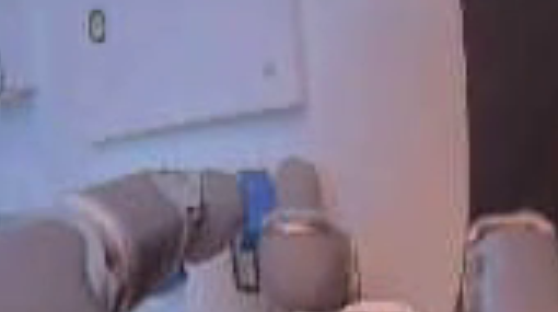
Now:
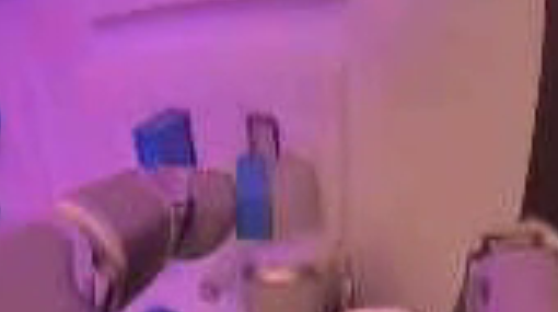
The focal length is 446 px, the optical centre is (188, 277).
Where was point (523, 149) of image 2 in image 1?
[458, 218]
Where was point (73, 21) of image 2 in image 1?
[75, 145]
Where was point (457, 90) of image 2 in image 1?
[400, 178]
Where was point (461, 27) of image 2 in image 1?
[398, 126]
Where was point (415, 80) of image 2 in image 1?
[364, 175]
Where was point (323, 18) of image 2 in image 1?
[287, 132]
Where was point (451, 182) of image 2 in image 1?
[401, 256]
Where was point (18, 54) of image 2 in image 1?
[22, 174]
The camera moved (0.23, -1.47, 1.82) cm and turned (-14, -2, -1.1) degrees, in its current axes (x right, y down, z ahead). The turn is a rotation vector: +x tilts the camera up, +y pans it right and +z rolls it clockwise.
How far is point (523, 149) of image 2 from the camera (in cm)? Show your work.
Same point in image 1: (458, 218)
Lens distortion: too large to triangulate
Estimated depth ≈ 8.8 cm
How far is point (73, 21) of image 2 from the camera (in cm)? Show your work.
Same point in image 1: (75, 145)
Lens distortion: too large to triangulate
Estimated depth ≈ 17.4 cm
